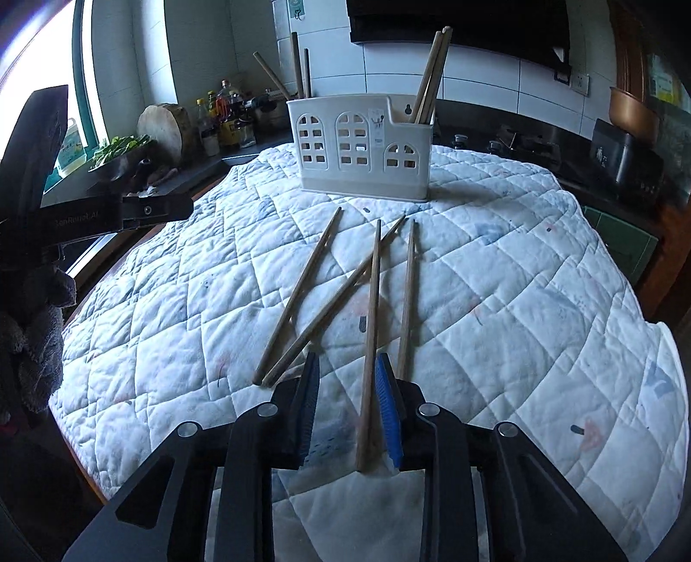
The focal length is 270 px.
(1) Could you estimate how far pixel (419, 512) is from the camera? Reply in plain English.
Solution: Approximately 10.0 cm.
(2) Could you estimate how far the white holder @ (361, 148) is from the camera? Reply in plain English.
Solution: Approximately 29.9 cm.
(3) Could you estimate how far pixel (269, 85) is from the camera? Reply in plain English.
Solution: Approximately 94.7 cm.
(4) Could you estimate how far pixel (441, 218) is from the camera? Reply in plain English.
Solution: Approximately 29.6 cm.
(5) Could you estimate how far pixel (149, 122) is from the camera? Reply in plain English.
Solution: Approximately 63.0 cm.
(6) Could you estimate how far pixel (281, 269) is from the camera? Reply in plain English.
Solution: Approximately 24.7 cm.
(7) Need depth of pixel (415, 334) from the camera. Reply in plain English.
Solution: About 18.5 cm from the camera.
